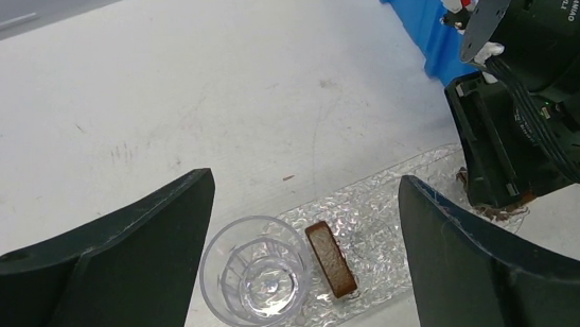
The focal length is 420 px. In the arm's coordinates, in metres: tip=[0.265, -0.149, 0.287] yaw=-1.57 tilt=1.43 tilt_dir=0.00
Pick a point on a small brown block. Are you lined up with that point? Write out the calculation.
Small brown block: at (337, 273)
Going straight down, the gripper lands at: (320, 307)
Offset right in the picture: about 0.015 m
Offset up in the picture: about 0.013 m
Picture right, in the arm's axes = (cos(yaw), sin(yaw)) = (cos(-1.57), sin(-1.57)) = (0.001, -1.000)
Picture up, in the arm's axes = (-sin(yaw), cos(yaw)) = (1.000, 0.001)
Move = offset right * picture right + offset up * picture up = 0.015 * (0.001, -1.000) + 0.013 * (1.000, 0.001) = (0.013, -0.015) m
Target = tip + move = (0.265, -0.149) + (0.013, -0.015) = (0.278, -0.164) m
Length of the move = sqrt(0.013^2 + (-0.015)^2) = 0.01985 m
Lined up (within 0.02 m)? 0.01985 < 0.02, so yes
